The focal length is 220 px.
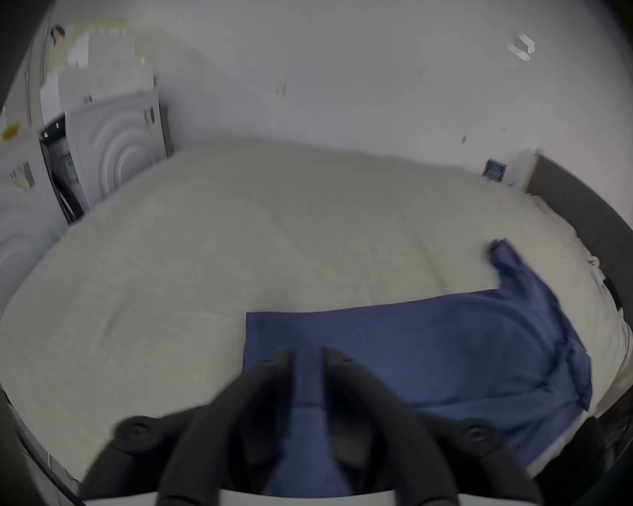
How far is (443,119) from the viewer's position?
2.841ft

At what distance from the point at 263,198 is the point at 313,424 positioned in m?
0.423

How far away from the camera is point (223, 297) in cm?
26.1

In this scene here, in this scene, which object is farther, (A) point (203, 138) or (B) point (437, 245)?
(A) point (203, 138)

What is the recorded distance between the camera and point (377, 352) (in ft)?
0.736

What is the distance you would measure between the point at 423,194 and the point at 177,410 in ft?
2.342

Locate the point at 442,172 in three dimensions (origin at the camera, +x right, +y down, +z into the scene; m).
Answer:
(0.575, -0.364, 0.843)

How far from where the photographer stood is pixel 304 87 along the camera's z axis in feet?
2.666

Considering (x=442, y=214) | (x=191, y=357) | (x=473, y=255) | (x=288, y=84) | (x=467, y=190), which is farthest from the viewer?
(x=288, y=84)

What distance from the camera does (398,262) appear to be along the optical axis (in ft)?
1.137

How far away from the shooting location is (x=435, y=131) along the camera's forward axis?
2.998 feet

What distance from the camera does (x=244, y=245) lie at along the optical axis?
33.9cm

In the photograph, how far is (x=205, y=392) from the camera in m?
0.171

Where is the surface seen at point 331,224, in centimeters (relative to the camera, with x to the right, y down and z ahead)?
(2.8, -5.3, 40.5)

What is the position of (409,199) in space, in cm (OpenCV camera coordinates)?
(25.1, -14.4, 54.4)

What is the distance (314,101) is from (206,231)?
0.855 meters

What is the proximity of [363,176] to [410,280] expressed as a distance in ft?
1.371

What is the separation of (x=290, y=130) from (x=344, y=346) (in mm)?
1017

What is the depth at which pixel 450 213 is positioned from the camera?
52.0 cm

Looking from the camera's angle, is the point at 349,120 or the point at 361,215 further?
the point at 349,120

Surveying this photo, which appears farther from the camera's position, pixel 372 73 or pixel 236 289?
pixel 372 73

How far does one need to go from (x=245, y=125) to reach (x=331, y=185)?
71.0 cm

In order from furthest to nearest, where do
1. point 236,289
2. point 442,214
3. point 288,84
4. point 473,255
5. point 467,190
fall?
point 288,84 > point 467,190 > point 442,214 > point 473,255 > point 236,289
